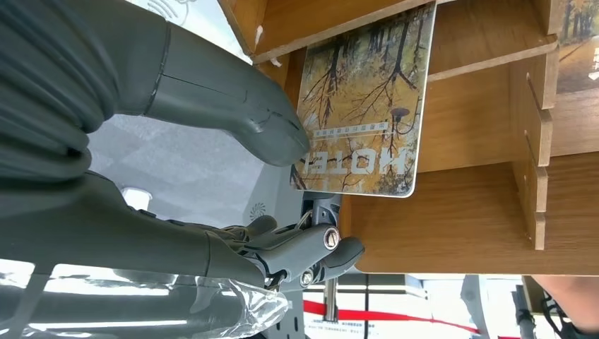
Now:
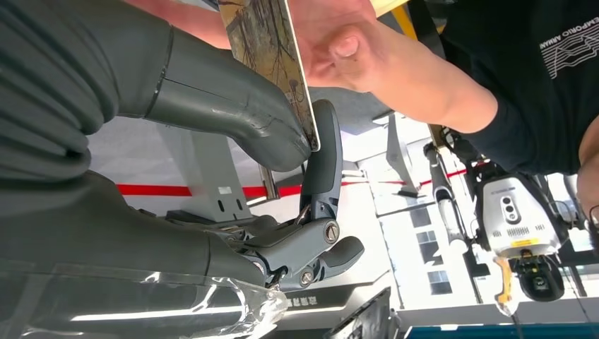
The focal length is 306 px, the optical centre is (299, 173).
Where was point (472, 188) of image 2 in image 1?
out of view
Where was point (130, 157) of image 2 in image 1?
[207, 215]
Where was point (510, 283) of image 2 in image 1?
out of view
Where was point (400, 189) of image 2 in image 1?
[471, 337]
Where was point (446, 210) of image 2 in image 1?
out of view
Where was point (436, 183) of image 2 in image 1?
out of view
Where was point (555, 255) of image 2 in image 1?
out of view
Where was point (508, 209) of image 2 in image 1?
out of view
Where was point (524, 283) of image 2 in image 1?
out of view
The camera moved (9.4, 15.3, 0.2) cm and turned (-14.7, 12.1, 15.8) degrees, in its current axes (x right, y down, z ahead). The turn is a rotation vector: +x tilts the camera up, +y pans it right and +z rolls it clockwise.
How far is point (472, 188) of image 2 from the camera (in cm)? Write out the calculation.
In image 1: out of view, so can't triangulate
Depth by eye ≈ 170.8 cm
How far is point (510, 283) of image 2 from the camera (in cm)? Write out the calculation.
In image 1: out of view, so can't triangulate
Depth by eye ≈ 155.7 cm
